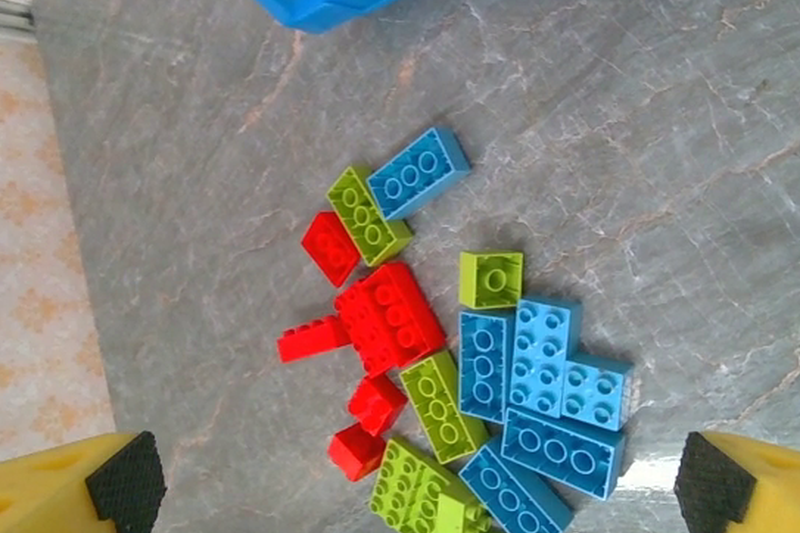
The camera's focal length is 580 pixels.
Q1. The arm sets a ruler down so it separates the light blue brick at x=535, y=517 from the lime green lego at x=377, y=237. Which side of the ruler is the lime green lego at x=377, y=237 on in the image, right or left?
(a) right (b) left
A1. b

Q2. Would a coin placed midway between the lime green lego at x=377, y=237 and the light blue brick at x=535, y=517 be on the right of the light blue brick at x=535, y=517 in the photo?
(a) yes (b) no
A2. b

